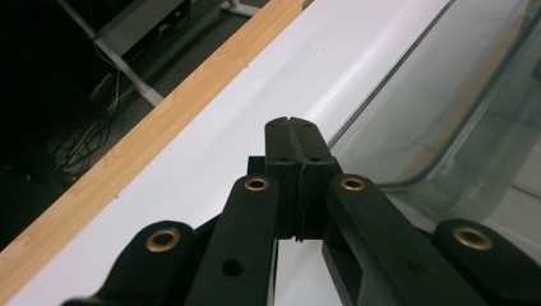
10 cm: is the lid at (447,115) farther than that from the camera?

yes

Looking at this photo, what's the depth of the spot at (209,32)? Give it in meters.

It's roughly 1.729 m from the lens.

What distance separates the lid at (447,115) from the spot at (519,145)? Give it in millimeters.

Around 48 mm, point to point.

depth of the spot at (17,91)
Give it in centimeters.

Depth: 122.1 cm.

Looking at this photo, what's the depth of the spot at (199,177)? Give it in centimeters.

Approximately 26.1 cm.

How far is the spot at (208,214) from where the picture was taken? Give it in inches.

Estimated at 9.3 in.

